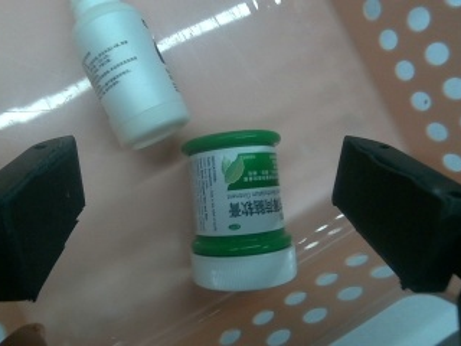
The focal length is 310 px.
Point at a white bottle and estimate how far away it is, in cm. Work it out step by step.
Pixel: (128, 71)
Edge pixels: (91, 82), (157, 50)
Apparent span = √((157 − 91)² + (82 − 50)²) = 73 px
Real span ≈ 2.9 cm
Distance = focal length × real span / apparent span = 310 × 2.9 / 73 = 12.3 cm
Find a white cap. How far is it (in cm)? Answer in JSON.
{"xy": [245, 271], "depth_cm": 10.7}
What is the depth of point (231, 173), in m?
0.111
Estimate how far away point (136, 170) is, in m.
0.143
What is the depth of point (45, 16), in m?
0.142
